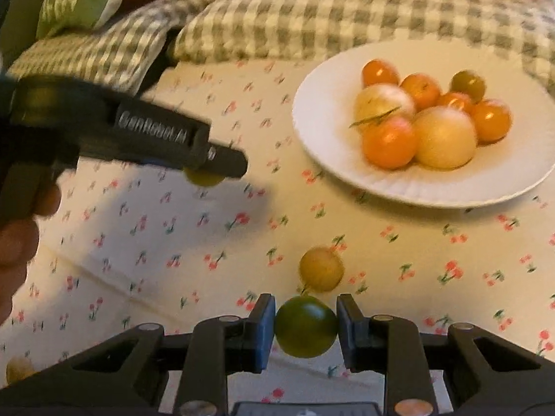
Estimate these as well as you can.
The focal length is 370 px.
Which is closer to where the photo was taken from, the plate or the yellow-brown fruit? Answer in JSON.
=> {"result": "yellow-brown fruit"}
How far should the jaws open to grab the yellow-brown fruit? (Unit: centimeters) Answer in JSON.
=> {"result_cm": 2.7}
